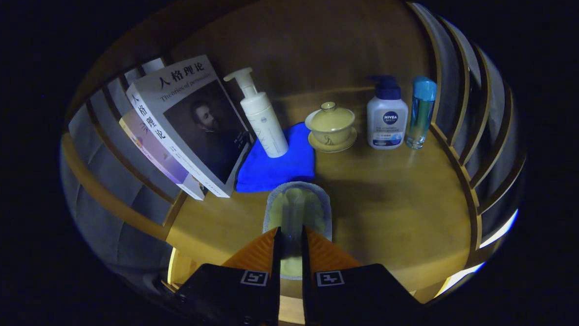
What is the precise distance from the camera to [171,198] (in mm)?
263

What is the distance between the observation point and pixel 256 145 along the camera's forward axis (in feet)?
1.015

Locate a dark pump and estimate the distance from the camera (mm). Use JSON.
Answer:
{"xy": [387, 88], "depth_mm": 157}

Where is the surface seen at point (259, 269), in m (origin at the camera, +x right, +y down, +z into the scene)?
(-0.018, 0.071, 0.073)

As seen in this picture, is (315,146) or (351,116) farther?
(315,146)

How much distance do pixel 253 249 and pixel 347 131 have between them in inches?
8.49

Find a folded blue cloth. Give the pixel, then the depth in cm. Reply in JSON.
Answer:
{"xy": [277, 166], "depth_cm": 25.0}

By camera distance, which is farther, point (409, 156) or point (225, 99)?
point (225, 99)

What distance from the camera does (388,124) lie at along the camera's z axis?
7.60 inches

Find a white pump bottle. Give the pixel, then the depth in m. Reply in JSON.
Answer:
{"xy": [261, 114], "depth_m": 0.217}

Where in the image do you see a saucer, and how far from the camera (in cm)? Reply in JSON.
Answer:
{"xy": [333, 148], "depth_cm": 24.7}

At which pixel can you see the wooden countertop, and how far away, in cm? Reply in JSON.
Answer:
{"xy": [394, 213], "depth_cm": 15.9}

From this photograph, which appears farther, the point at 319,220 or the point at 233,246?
the point at 233,246

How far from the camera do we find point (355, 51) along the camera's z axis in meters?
0.182

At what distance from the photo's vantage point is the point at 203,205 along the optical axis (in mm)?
265

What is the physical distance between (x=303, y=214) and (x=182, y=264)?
31.2 cm

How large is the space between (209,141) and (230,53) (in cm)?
19.7

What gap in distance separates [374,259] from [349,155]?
18.4cm

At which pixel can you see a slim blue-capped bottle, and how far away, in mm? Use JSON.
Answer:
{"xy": [421, 112], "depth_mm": 161}

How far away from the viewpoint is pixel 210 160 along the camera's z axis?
0.735 ft

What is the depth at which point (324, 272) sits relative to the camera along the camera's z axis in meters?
0.063

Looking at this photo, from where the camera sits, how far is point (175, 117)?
16.2 centimetres

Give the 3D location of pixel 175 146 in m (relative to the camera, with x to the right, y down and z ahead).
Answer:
(-0.147, -0.026, 0.168)
